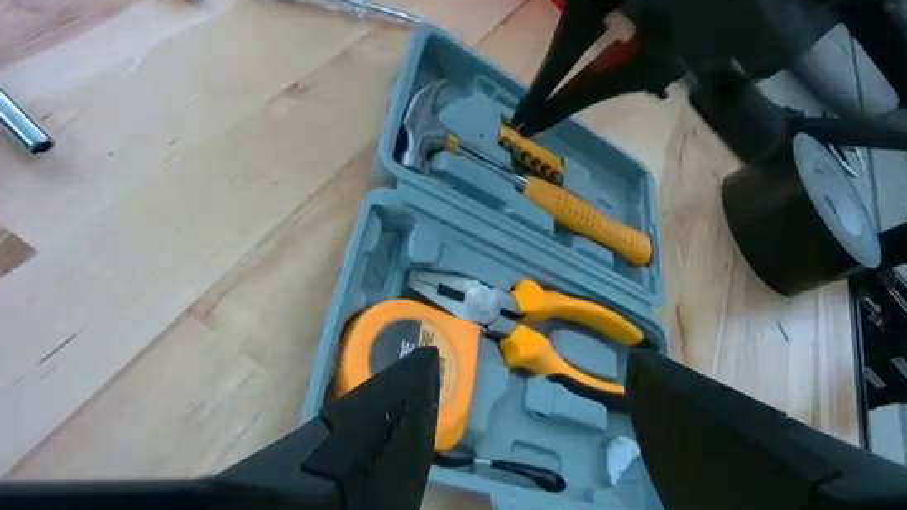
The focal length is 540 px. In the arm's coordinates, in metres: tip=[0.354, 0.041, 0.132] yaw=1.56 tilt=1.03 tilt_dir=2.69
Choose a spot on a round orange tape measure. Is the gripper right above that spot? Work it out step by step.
Round orange tape measure: at (403, 325)
Spot straight below the gripper: (313, 477)
Offset right in the image ≈ 0.016 m
Offset up in the image ≈ 0.056 m
Image right, in the arm's axes = (cos(yaw), sin(yaw)) = (cos(1.56), sin(1.56)) = (0.011, 1.000)
Image up, in the arm's axes = (-sin(yaw), cos(yaw)) = (-1.000, 0.011)
Move = offset right · image right + offset up · image up = 0.016 · (0.011, 1.000) + 0.056 · (-1.000, 0.011) = (-0.056, 0.017) m
Goal = tip + move = (0.354, 0.041) + (-0.056, 0.017) = (0.298, 0.058) m
Distance to move = √((-0.056)² + 0.017²) = 0.059 m
Lined up (within 0.02 m)? 0.059 ≥ 0.02, so no
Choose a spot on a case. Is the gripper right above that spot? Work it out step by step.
Case: at (447, 221)
Spot straight below the gripper: (313, 477)
Offset right in the image ≈ 0.034 m
Offset up in the image ≈ 0.116 m
Image right, in the arm's axes = (cos(yaw), sin(yaw)) = (cos(1.56), sin(1.56)) = (0.011, 1.000)
Image up, in the arm's axes = (-sin(yaw), cos(yaw)) = (-1.000, 0.011)
Move = offset right · image right + offset up · image up = 0.034 · (0.011, 1.000) + 0.116 · (-1.000, 0.011) = (-0.116, 0.035) m
Goal = tip + move = (0.354, 0.041) + (-0.116, 0.035) = (0.238, 0.076) m
Distance to move = √((-0.116)² + 0.035²) = 0.121 m
Lined up (within 0.02 m)? 0.121 ≥ 0.02, so no
